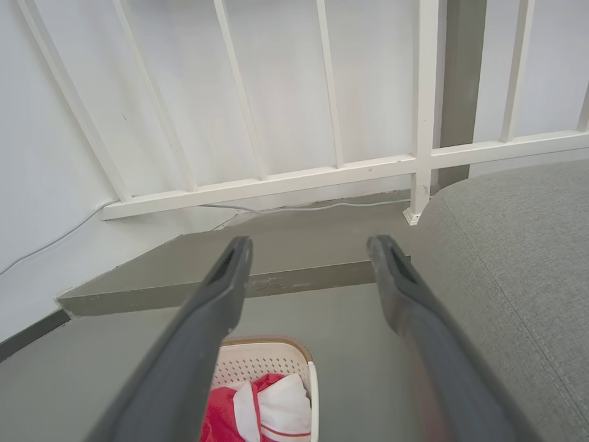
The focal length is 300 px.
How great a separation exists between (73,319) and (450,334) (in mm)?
1048

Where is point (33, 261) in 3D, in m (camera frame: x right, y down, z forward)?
(-0.657, 0.101, 0.752)

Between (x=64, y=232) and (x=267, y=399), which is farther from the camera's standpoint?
(x=64, y=232)

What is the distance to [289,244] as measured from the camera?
832 millimetres

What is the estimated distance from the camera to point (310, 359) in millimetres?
452

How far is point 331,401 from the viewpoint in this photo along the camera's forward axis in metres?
0.52

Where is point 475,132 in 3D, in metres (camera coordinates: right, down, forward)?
(0.535, -0.262, 0.861)

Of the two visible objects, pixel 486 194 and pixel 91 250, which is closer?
pixel 486 194

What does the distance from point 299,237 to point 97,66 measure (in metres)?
0.66

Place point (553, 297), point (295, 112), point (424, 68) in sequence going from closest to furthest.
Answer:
point (553, 297) < point (424, 68) < point (295, 112)

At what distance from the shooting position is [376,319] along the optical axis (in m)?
0.65

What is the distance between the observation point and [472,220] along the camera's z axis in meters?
0.37

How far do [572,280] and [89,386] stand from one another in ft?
2.81

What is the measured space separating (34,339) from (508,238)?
1.10 meters

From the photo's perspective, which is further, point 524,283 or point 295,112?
point 295,112

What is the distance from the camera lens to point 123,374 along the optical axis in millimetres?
655

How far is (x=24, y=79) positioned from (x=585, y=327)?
997 mm

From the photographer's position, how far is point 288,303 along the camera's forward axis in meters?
0.74

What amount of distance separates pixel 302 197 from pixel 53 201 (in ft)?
2.26

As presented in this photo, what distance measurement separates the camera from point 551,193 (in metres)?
0.34

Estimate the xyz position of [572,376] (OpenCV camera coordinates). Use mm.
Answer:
(199, 111, 201)

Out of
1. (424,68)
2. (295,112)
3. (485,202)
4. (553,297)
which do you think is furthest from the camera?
(295,112)

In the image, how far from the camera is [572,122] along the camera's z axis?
0.74 m
